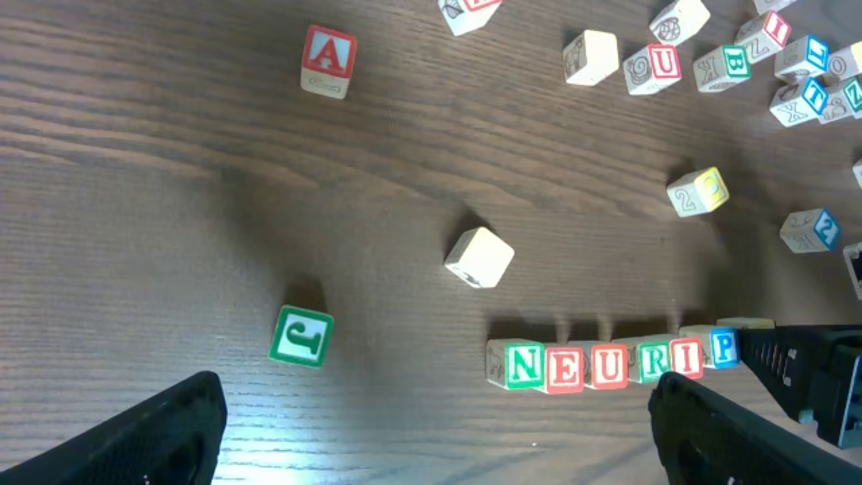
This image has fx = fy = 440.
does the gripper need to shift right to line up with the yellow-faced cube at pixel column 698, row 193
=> yes
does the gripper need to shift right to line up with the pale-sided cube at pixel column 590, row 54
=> yes
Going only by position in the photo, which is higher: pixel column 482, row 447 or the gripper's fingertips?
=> the gripper's fingertips
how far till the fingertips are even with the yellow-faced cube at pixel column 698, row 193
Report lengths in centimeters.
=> approximately 26.8 cm
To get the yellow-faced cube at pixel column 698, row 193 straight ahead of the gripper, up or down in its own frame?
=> down
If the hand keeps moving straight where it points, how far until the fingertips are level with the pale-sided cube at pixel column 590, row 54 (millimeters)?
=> approximately 293 mm
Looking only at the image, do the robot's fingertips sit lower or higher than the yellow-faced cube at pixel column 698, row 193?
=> lower
